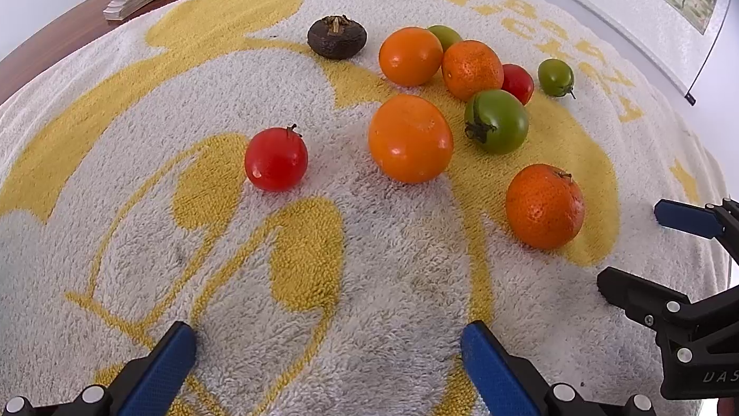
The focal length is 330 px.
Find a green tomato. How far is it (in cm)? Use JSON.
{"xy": [494, 116], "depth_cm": 13.3}
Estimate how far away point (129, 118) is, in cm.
17.3
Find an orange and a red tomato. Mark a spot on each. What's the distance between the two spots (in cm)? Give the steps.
Orange: pixel (409, 137), depth ≈ 12.3 cm
Red tomato: pixel (275, 156), depth ≈ 12.5 cm
Offset across the image ≈ 5.4 cm
Depth offset = 12.5 - 12.3 = 0.2 cm
Total distance = sqrt(offset across the image^2 + depth offset^2) = sqrt(5.4^2 + 0.2^2) = 5.4 cm
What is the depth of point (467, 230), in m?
0.130
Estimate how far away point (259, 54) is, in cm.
19.8
